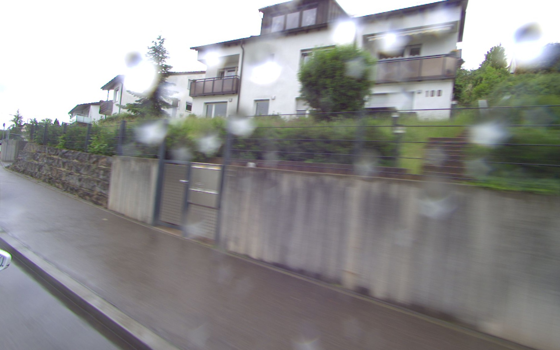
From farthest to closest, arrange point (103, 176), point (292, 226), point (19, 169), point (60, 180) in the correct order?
point (19, 169) → point (60, 180) → point (103, 176) → point (292, 226)

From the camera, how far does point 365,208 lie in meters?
3.96

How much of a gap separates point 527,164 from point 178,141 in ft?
21.4

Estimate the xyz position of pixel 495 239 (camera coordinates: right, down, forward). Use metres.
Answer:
(2.35, 0.60, 3.17)

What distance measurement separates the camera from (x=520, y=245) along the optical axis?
3.05 m

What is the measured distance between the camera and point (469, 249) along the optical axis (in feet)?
10.8

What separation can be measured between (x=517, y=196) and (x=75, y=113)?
63854 mm

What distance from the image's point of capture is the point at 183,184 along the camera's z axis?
6.06 m

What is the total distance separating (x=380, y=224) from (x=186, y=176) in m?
4.01

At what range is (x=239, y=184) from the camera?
517 centimetres

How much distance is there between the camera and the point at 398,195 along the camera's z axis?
12.2 ft

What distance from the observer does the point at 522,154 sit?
3.27 metres

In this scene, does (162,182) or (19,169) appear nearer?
(162,182)

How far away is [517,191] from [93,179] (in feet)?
32.9

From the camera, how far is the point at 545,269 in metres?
2.93

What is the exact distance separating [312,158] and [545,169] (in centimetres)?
364

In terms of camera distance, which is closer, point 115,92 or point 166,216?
point 166,216

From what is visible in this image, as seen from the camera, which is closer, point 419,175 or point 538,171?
point 538,171

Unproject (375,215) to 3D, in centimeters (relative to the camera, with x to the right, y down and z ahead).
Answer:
(127, 42, 387)

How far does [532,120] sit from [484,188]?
952 mm

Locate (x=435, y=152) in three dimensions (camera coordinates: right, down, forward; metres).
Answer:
(3.50, -0.65, 6.56)

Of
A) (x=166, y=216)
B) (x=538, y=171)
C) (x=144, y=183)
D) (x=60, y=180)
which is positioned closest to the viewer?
(x=538, y=171)

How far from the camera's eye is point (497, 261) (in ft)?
10.4
